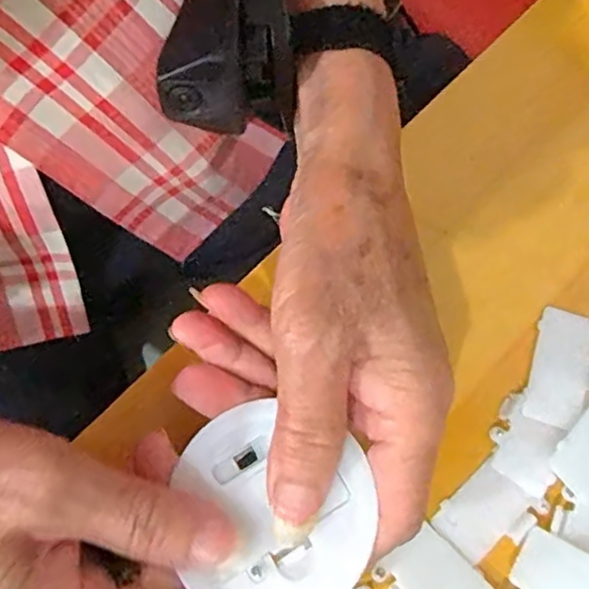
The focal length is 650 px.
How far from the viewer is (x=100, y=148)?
251 mm

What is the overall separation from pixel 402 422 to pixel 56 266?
16.6 cm

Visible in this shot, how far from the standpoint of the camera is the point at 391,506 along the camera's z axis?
19.9 centimetres

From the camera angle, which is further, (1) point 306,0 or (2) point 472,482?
(2) point 472,482

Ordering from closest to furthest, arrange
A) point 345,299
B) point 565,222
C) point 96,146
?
point 345,299 → point 96,146 → point 565,222

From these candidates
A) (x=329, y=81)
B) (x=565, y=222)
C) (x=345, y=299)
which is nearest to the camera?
(x=345, y=299)

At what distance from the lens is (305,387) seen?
0.189 m

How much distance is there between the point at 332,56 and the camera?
21.7 centimetres

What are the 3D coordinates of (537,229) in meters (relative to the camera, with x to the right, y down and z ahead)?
(0.107, -0.028, 0.279)

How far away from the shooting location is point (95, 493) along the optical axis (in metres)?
0.187

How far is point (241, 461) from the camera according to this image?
220 millimetres

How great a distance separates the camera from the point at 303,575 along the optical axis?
19.9cm

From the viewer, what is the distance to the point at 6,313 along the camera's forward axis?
0.947ft

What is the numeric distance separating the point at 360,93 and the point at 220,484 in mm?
136

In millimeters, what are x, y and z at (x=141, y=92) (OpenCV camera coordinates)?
(-57, -76, 244)

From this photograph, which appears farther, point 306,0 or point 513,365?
point 513,365

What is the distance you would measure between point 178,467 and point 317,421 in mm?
55

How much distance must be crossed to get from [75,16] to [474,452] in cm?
21.5

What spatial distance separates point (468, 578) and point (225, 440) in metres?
0.106

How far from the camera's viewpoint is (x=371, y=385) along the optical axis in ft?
0.643

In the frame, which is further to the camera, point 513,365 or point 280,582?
point 513,365

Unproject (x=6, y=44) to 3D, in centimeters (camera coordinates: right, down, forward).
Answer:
(-9.4, -8.1, 21.3)

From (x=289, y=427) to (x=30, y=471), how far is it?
0.237 feet
